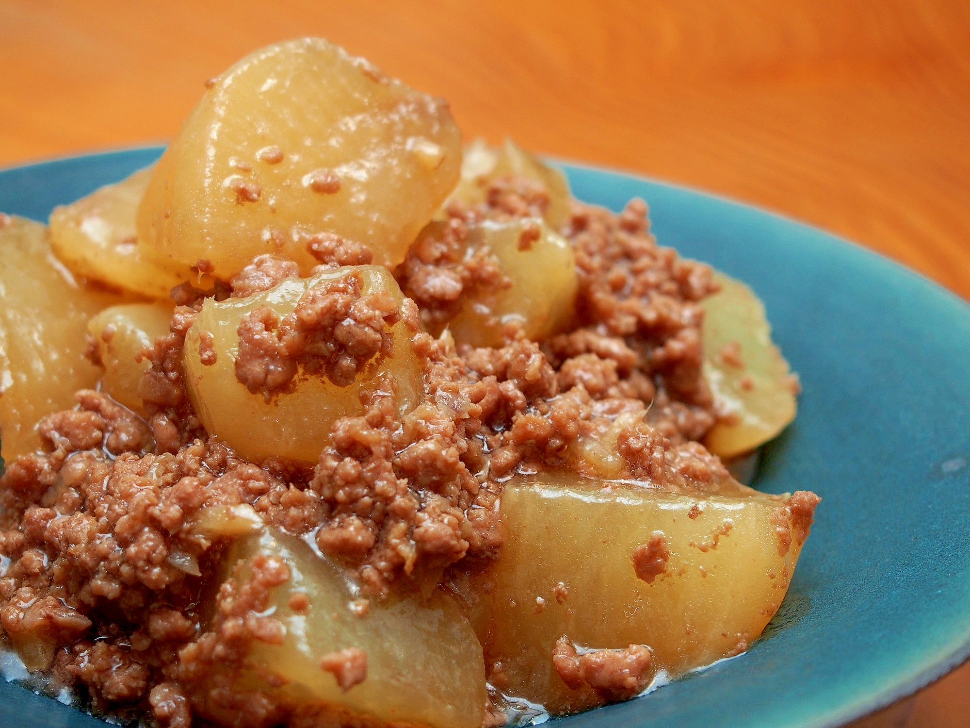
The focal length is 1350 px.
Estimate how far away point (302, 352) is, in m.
0.17
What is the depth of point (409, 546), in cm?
16.9
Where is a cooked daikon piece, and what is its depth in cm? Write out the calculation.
Position in the image: (631, 578)
Edges: (492, 610), (806, 535)
Apparent size = sqrt((806 - 492)^2 + (610 - 535)^2) = 323 px
True size: about 4.3 cm
Depth = focal length * true size / apparent size = 1350 * 4.3 / 323 = 18.0 cm
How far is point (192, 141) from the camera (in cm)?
19.0
